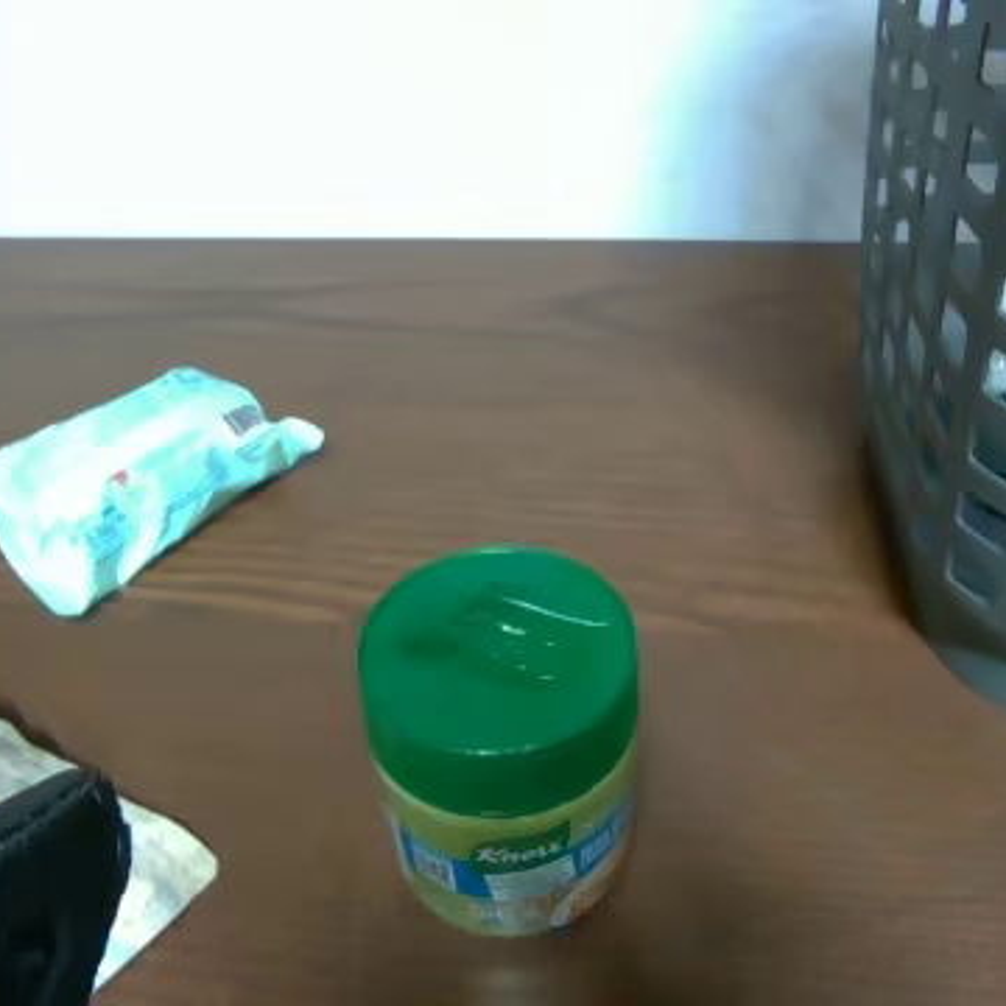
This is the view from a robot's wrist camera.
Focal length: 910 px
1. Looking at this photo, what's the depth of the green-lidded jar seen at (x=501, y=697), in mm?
around 200 millimeters
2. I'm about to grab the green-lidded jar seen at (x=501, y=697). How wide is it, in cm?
around 6 centimeters
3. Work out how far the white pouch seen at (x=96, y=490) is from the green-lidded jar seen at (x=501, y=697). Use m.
around 0.22 meters
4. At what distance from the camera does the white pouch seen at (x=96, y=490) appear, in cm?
around 34 centimeters
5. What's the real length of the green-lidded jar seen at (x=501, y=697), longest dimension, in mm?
around 98 millimeters
